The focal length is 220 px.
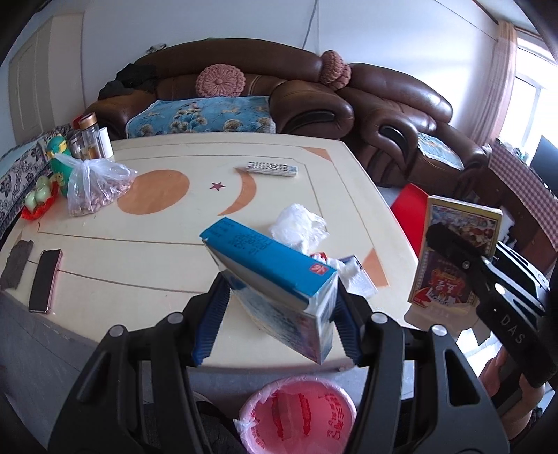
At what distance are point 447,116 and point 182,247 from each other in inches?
104.44

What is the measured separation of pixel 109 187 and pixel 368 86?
6.387 ft

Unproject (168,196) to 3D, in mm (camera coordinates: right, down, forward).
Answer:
(-271, -71, 477)

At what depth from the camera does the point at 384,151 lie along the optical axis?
4.200 feet

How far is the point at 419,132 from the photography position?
1469mm

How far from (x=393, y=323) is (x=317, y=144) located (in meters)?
0.801

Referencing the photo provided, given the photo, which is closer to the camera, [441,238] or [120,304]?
[441,238]

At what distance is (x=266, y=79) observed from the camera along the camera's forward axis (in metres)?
1.398

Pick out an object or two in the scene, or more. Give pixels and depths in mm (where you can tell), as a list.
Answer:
- table (156,258): 350 mm
- remote control (271,168): 573 mm
- crumpled white plastic wrapper (300,227): 376 mm
- pink-lined trash bin (300,416)
- green toy (59,157)
- phone (45,279)

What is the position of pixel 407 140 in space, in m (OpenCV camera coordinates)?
(0.891, -0.589, 1.220)

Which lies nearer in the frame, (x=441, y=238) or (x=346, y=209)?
(x=441, y=238)

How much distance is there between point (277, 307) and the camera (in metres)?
0.082

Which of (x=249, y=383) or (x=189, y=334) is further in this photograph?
(x=249, y=383)

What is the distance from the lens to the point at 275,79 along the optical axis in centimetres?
141.3

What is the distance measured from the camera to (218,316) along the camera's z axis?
9.3 cm

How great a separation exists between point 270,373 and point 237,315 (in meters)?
0.104

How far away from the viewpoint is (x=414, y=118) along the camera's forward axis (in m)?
1.554

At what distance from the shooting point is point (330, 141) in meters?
0.822
